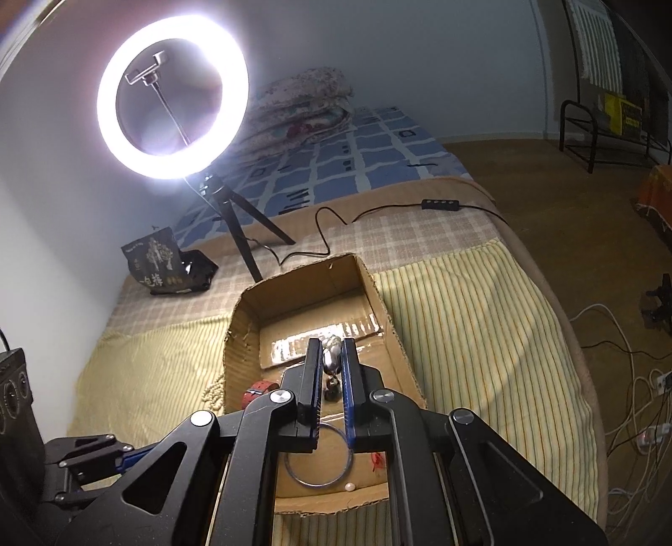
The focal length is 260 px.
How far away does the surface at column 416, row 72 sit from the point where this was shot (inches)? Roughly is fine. 42 in
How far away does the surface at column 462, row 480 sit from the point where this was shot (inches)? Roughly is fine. 2 in
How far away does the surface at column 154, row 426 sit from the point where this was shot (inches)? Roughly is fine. 11 in
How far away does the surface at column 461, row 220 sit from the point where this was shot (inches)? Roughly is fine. 15 in
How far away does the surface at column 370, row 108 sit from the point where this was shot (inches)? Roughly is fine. 50 in
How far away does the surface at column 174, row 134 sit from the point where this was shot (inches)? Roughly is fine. 11 in
